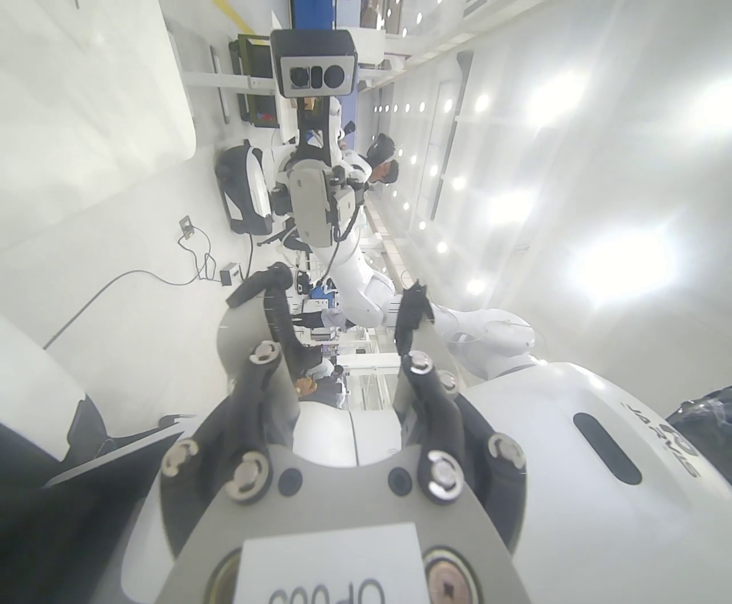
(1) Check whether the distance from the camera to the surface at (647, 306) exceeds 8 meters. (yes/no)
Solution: No.
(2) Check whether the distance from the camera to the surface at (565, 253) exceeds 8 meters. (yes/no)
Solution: No.
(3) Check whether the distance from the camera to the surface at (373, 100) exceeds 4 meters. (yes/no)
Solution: Yes.
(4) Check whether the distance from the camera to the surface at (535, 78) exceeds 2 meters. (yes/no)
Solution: Yes.
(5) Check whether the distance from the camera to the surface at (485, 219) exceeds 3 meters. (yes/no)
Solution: Yes.
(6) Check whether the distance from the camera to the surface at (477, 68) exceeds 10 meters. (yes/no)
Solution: No.
